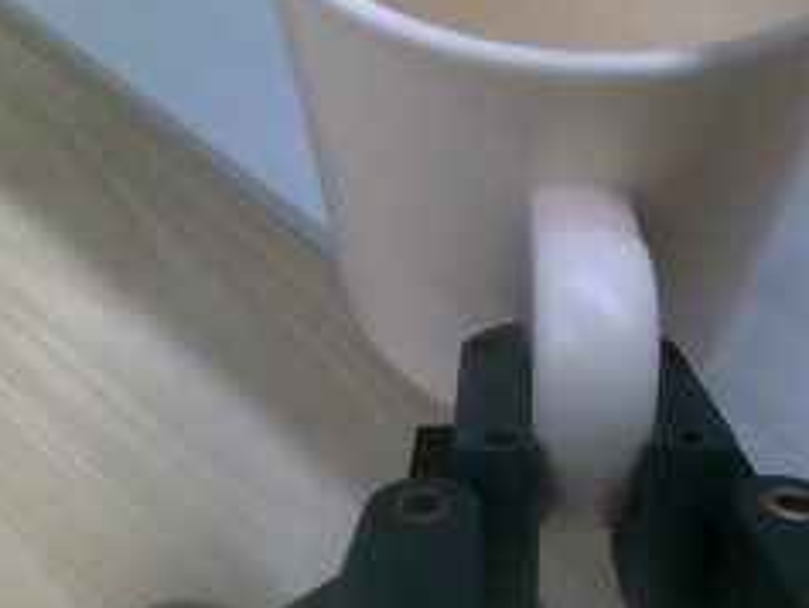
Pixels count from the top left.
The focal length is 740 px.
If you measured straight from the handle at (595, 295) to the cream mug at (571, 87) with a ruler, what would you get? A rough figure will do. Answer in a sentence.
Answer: My estimate is 0.02 meters.
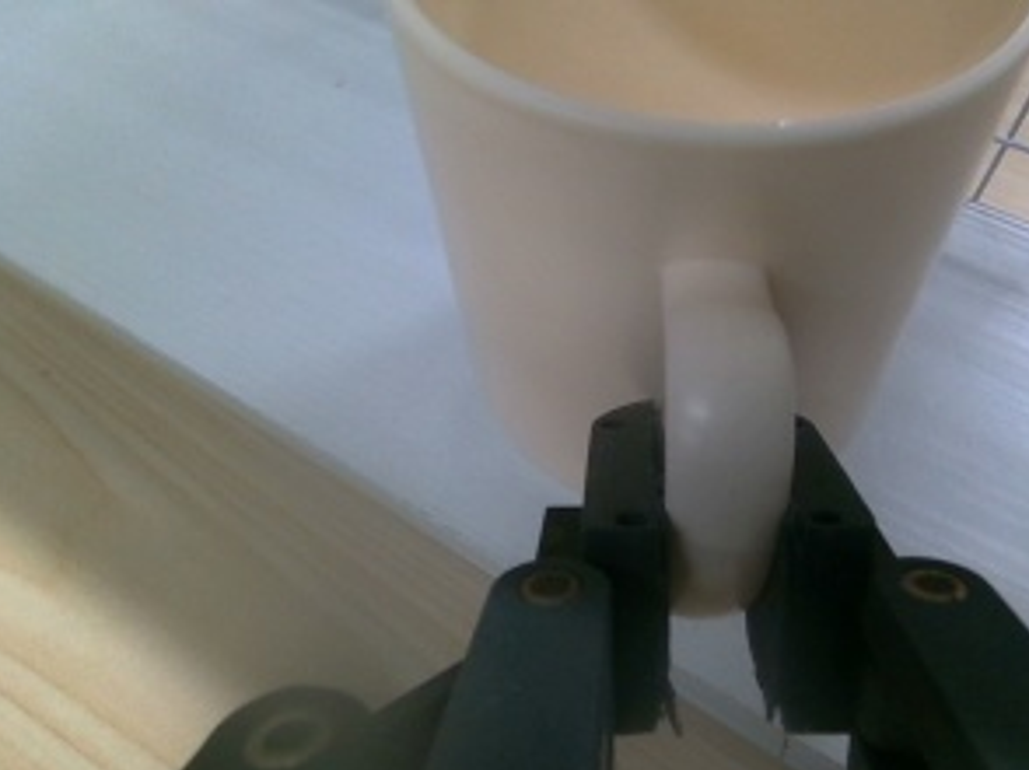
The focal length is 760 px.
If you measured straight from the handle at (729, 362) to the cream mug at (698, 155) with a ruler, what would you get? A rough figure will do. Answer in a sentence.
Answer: My estimate is 0.02 meters.
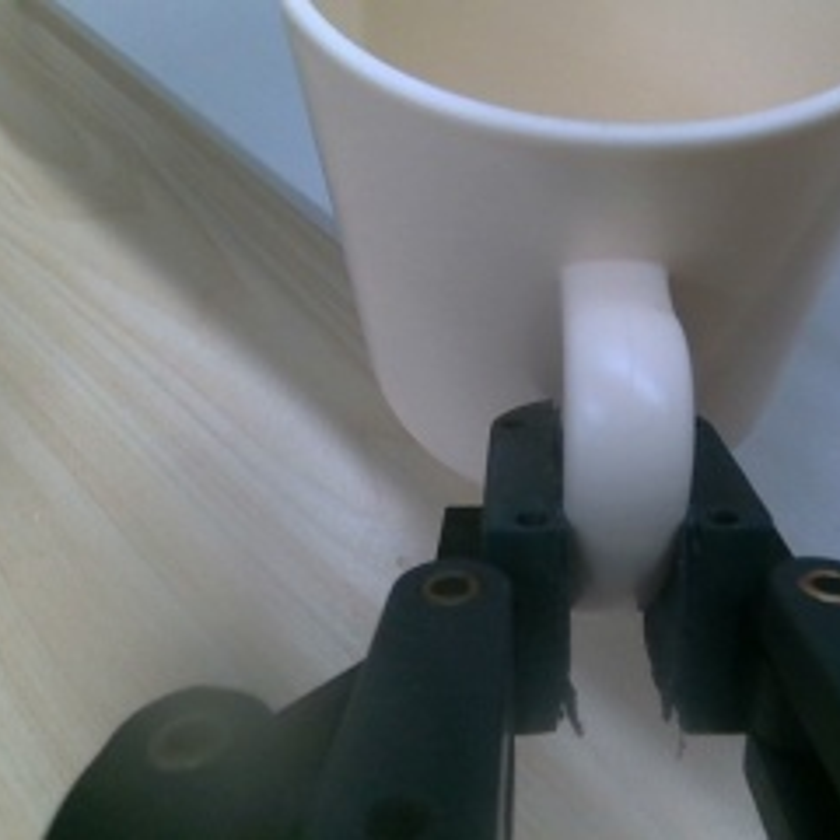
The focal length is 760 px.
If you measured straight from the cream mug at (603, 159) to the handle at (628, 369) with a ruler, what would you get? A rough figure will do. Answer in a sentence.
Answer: My estimate is 0.02 meters.
